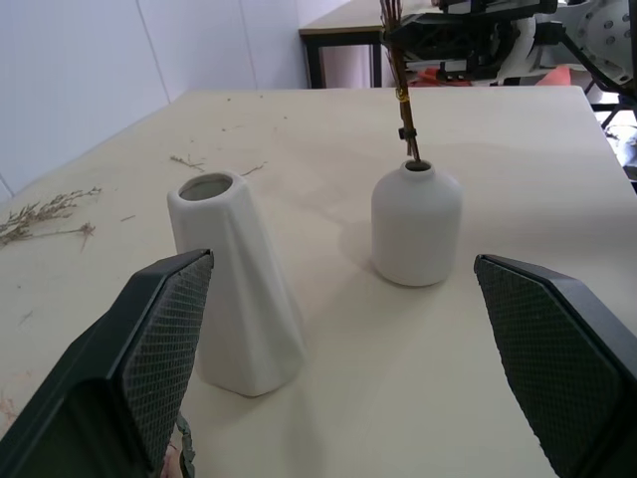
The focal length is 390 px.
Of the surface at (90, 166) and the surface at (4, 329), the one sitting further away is the surface at (90, 166).
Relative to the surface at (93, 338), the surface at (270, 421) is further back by 7.1 in.
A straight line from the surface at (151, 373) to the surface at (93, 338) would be 0.4 in long.
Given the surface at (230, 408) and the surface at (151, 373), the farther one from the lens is the surface at (230, 408).
